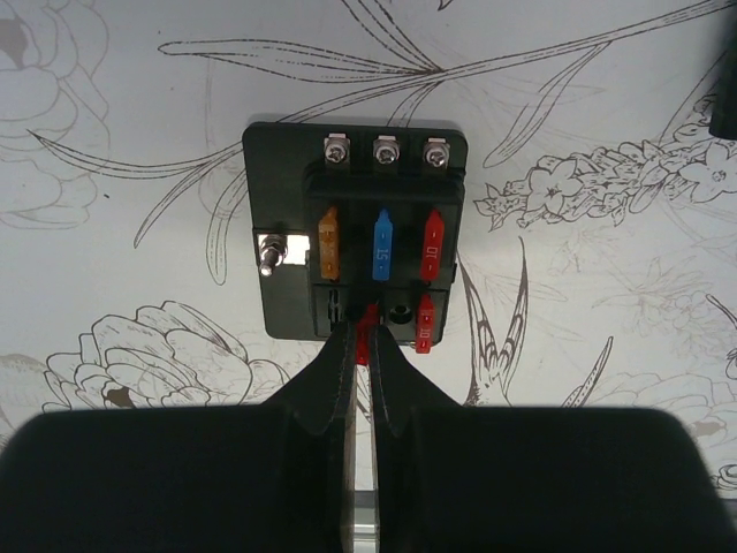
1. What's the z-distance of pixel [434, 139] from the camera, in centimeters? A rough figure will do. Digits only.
14
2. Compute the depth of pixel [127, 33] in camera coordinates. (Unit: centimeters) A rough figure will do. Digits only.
13
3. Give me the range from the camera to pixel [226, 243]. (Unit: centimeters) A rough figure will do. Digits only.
17
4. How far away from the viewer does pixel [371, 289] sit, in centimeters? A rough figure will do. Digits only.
15
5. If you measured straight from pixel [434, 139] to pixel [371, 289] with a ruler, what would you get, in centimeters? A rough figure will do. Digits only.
5
